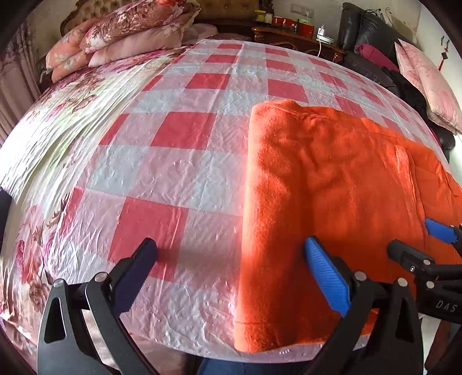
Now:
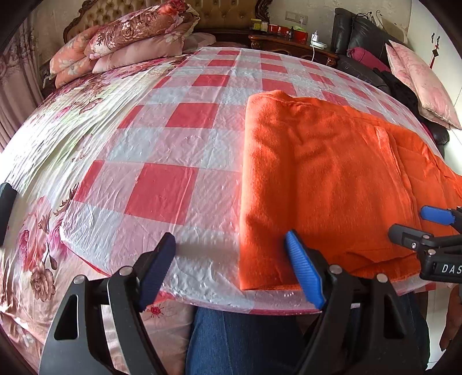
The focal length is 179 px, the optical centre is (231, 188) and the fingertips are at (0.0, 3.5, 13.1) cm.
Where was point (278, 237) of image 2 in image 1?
[280, 300]
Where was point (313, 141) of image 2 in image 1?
[328, 166]
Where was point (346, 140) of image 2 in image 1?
[365, 164]
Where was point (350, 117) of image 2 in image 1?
[369, 134]
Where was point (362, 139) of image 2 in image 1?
[381, 161]
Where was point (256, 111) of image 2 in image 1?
[262, 125]
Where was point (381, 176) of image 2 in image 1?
[397, 209]
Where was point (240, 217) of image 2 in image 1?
[238, 276]
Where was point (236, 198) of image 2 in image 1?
[234, 252]
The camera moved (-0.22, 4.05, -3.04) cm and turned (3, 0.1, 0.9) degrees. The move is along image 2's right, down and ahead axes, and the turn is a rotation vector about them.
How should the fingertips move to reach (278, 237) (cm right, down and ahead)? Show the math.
Match in image 1: (280, 300)
Lens distortion: too large to triangulate
Depth ≈ 11.3 cm
Right of the camera ≈ 3.1 cm
Down from the camera ≈ 3.2 cm
Offset = (right, down, depth) − fingertips = (3.1, 3.2, 11.3) − (0.0, 3.5, 13.1) = (3.1, -0.3, -1.8) cm
Between the fingers? maybe
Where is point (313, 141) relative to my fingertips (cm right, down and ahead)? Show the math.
Match in image 1: (328, 166)
Lens distortion: too large to triangulate
Depth ≈ 16.6 cm
Right of the camera ≈ 8.5 cm
Down from the camera ≈ -4.9 cm
Offset = (right, down, depth) − fingertips = (8.5, -4.9, 16.6) − (0.0, 3.5, 13.1) = (8.5, -8.4, 3.5) cm
Between the fingers? no
